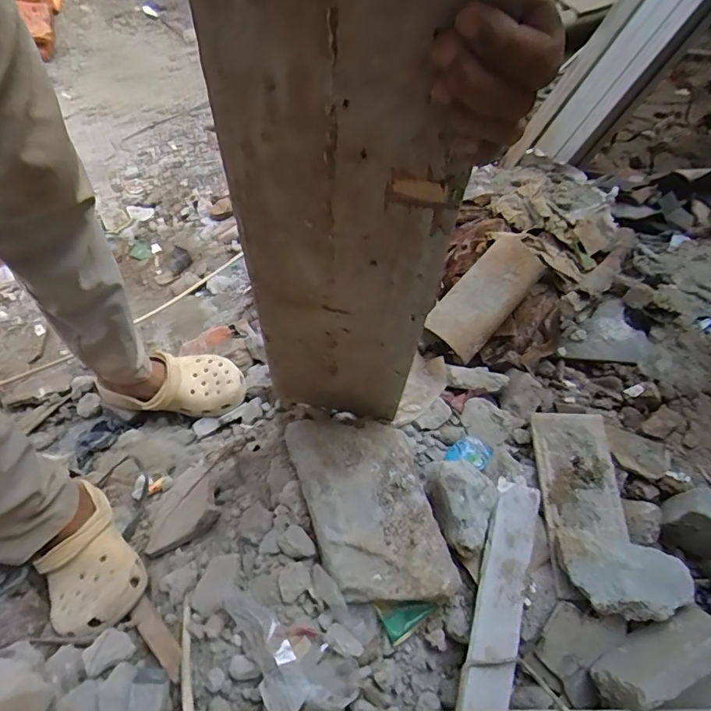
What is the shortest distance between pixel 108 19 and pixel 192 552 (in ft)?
6.644

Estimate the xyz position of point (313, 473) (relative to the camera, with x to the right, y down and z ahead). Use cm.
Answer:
(-5.1, 14.3, 60.8)

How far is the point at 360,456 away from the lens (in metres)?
0.629

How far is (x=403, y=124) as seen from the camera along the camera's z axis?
0.305m

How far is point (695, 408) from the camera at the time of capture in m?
0.757

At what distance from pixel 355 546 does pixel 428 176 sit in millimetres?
405

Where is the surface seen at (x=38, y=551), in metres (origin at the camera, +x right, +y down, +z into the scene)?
(-0.419, 0.259, 0.664)

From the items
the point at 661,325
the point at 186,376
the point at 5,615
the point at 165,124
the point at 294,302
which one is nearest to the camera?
the point at 294,302

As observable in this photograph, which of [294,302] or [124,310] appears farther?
[124,310]

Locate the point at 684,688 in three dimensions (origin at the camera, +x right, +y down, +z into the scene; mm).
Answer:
(338, 342, 516)

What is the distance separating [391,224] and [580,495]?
1.616 feet

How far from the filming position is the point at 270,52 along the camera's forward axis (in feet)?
0.915

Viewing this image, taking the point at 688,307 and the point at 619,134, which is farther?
the point at 619,134

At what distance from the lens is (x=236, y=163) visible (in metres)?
0.354

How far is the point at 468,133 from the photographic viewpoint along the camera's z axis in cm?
29.4

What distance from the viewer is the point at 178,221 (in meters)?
1.398

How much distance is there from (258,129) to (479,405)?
0.545 m

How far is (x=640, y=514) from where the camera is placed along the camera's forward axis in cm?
67.3

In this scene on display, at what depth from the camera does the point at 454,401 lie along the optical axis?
76.4cm

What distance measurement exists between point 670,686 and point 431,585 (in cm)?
25.5

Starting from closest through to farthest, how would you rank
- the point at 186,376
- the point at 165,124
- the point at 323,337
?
the point at 323,337 → the point at 186,376 → the point at 165,124

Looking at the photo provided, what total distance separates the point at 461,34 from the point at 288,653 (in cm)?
52.0

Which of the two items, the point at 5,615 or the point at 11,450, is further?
the point at 5,615
